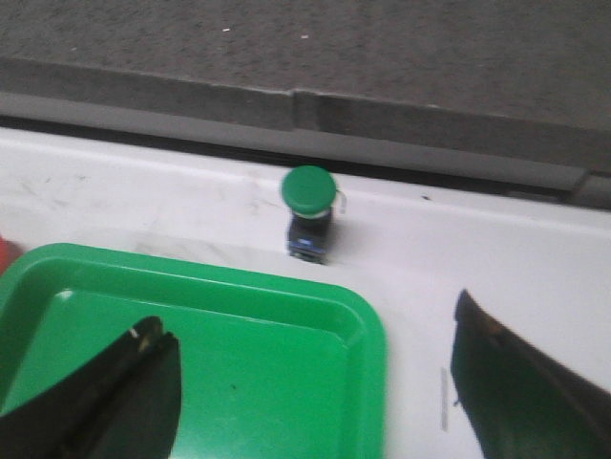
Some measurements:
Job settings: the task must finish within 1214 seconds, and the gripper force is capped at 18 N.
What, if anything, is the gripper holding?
Nothing
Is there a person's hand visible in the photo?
No
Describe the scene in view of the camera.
A green tray with rounded corners sits on a white surface, with a small dark object with a round green top standing just behind it. A dark grey ledge runs across the back, and two dark gripper fingers reach in from the bottom of the view. A bit of something red shows at the left edge.
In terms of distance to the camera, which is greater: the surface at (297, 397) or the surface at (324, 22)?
That would be the surface at (324, 22).
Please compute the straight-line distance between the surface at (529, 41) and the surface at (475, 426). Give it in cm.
Close to 34.0 centimeters.
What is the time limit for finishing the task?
1214 seconds
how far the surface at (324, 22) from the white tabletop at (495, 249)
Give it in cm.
~22.2 centimeters
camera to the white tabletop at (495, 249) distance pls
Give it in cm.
Its depth is about 36.6 centimeters.
